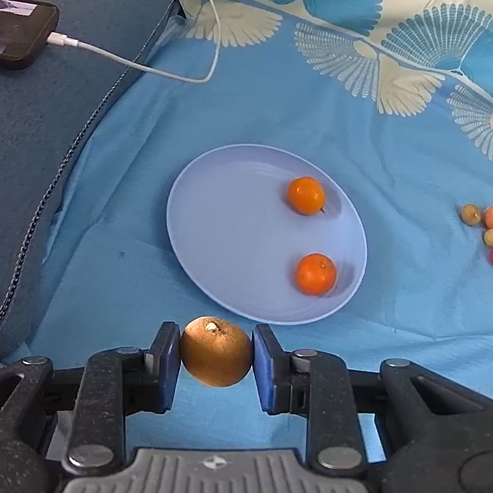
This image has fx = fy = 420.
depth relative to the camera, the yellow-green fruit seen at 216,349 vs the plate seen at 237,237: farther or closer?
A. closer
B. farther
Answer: A.
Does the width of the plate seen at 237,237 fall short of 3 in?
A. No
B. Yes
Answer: A.
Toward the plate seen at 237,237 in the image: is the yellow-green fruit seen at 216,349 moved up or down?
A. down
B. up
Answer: B.
